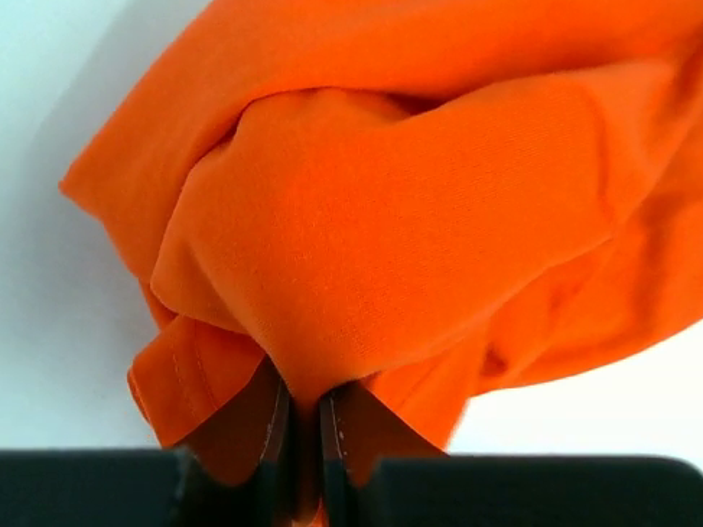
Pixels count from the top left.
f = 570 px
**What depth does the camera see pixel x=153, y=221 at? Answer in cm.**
14.9 cm.

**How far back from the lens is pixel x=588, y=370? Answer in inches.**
9.8 in.

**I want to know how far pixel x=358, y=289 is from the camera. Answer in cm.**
11.5 cm.

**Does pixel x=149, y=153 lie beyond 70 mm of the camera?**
Yes.

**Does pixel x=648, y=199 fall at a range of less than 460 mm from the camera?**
Yes.

